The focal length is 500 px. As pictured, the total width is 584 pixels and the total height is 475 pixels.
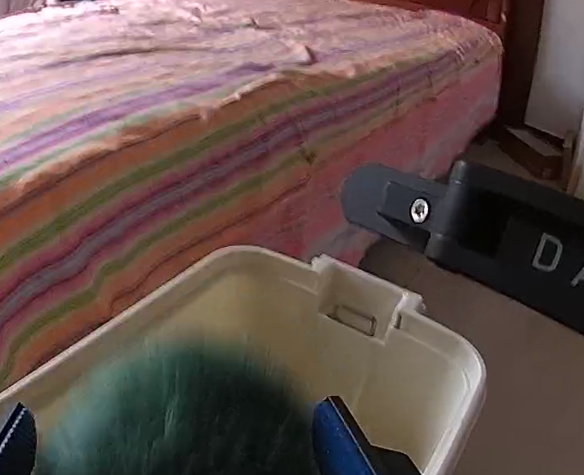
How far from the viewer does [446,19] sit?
5.399 ft

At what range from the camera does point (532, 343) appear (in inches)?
39.65

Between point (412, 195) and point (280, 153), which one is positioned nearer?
point (412, 195)

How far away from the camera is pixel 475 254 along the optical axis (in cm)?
8.3

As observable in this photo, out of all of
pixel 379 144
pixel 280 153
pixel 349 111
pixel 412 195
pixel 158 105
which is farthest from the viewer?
pixel 379 144

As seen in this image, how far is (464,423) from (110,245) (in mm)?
318

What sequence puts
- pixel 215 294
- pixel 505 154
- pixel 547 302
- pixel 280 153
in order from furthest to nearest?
pixel 505 154
pixel 280 153
pixel 215 294
pixel 547 302

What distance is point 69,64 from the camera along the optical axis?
0.678 m

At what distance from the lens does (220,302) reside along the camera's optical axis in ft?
0.928

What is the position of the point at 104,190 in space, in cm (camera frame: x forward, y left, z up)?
(39.3, 15.3, 4.0)

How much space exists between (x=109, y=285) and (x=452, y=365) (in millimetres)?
292

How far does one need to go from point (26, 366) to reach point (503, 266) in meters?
0.358

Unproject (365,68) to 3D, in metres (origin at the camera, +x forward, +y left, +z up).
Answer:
(0.828, -0.136, 0.289)

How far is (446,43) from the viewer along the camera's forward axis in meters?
1.279

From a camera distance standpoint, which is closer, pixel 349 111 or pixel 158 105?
pixel 158 105

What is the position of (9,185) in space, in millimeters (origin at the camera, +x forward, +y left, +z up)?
(341, 215, 43)

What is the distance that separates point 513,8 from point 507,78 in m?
0.287

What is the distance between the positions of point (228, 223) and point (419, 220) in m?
0.430

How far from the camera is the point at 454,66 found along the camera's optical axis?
46.93 inches

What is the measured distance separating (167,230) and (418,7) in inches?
68.73

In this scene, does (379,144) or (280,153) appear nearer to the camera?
(280,153)

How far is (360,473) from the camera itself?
87 millimetres

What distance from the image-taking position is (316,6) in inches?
62.33
